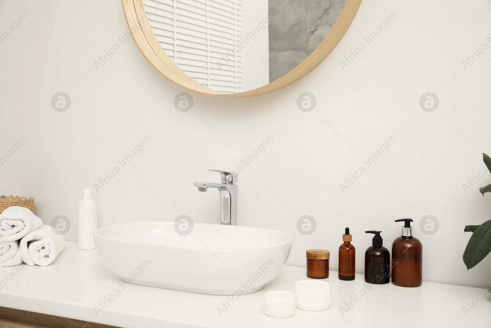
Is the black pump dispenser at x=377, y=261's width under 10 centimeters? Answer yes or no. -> yes
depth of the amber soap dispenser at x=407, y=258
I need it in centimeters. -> 146.8 centimeters
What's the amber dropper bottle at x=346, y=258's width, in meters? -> 0.042 meters
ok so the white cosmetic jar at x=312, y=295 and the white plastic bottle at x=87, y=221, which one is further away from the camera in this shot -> the white plastic bottle
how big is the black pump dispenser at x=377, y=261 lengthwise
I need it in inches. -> 5.6 inches
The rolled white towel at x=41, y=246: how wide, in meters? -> 0.109 meters
